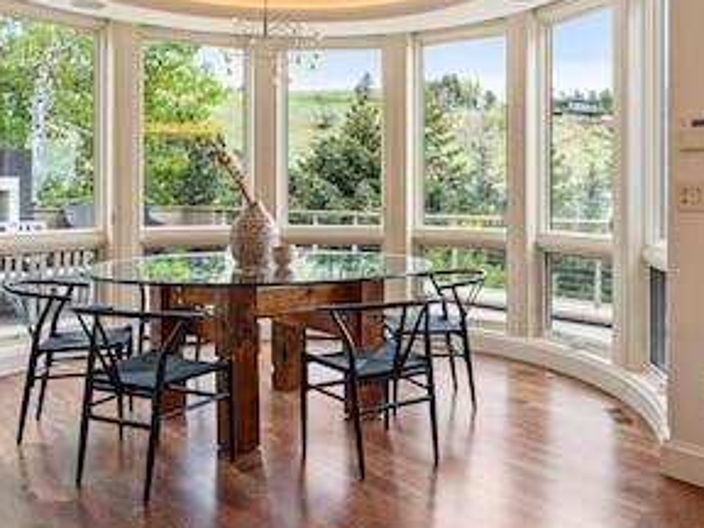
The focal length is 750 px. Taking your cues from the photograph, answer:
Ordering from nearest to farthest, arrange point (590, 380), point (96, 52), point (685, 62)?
1. point (685, 62)
2. point (590, 380)
3. point (96, 52)

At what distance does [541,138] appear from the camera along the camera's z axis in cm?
514

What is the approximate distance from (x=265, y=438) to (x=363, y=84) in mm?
3262

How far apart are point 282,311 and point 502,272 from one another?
2339 mm

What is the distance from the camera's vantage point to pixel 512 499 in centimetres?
280

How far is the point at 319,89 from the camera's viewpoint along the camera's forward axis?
5984 mm

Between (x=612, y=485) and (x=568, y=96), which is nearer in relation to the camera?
(x=612, y=485)

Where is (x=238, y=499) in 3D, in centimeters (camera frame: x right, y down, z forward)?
(-42, 88, 288)

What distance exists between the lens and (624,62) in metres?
4.16

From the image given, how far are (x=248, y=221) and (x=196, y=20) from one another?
2.01 m

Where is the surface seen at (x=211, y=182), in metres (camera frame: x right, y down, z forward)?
(-1.07, -0.64, 5.90)

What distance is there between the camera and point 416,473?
10.2 feet

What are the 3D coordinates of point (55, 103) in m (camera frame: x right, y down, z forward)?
(-2.00, -1.10, 5.26)

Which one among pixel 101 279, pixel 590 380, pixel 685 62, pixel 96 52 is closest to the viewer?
pixel 685 62

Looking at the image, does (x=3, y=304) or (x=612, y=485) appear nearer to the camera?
(x=612, y=485)

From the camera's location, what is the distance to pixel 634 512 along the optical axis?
2670 millimetres

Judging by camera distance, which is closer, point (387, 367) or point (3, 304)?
point (387, 367)

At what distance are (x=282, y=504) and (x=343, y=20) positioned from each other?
11.9 feet

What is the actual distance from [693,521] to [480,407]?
5.12 ft

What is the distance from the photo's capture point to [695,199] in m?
2.91

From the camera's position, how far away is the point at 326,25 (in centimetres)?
549

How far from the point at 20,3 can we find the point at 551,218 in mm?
3780

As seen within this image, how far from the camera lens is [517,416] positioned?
12.7 feet
